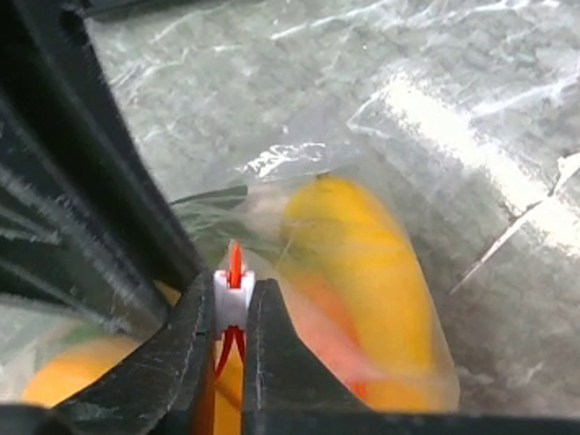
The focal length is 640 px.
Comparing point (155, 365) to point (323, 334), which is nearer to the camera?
point (155, 365)

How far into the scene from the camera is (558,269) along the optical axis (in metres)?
0.311

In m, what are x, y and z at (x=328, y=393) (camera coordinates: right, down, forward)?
(0.005, 0.022, 0.082)

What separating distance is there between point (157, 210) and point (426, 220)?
0.707 feet

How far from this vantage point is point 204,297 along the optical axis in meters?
0.126

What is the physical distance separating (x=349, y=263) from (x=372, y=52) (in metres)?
0.165

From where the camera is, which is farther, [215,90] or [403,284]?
[215,90]

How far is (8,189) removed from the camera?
14.2 cm

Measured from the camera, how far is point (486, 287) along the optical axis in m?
0.326

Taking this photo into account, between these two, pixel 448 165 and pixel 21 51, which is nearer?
pixel 21 51

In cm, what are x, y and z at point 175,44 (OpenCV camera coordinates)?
(-8.2, -12.3, 45.0)

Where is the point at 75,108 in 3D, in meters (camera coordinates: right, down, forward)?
(-0.052, -0.027, 0.153)

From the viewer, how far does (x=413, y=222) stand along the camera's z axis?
1.143 feet

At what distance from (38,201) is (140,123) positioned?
32.2 cm

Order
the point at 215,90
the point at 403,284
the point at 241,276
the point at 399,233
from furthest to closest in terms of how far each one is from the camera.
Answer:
the point at 215,90, the point at 399,233, the point at 403,284, the point at 241,276

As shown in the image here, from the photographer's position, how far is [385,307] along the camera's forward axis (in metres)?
0.256

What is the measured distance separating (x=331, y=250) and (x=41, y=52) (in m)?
0.142

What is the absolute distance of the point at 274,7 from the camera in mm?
414

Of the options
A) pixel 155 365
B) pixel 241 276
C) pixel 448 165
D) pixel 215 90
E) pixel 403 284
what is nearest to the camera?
pixel 155 365

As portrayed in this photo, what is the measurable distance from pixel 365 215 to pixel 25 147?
169 millimetres

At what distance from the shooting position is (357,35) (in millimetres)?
382

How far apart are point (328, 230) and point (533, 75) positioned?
14.8cm

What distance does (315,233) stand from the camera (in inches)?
10.27
